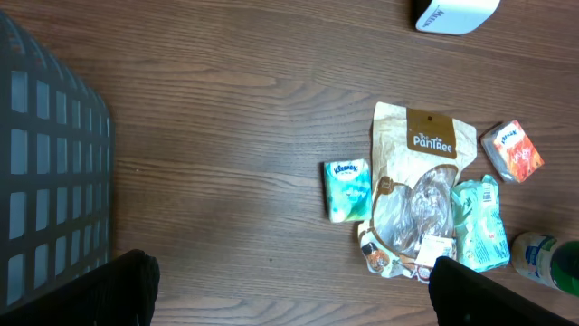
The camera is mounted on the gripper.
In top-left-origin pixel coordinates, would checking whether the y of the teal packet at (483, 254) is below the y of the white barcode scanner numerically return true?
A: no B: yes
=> A: no
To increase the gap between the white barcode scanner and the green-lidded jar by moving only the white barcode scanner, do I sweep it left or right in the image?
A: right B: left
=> B: left
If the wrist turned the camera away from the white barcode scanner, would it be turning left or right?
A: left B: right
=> A: left
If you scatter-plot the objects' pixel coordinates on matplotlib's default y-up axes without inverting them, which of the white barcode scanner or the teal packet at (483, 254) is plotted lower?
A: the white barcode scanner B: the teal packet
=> A: the white barcode scanner
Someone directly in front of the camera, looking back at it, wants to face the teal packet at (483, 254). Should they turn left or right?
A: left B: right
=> A: left
